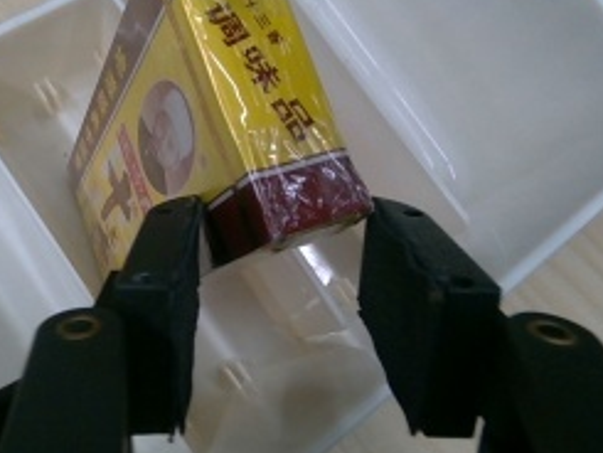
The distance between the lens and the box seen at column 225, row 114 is 8.4cm.
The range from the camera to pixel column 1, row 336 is 17.7cm.
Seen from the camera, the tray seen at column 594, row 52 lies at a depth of 17.4cm.
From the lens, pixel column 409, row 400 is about 8.2cm away.
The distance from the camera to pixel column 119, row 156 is 14.3cm.
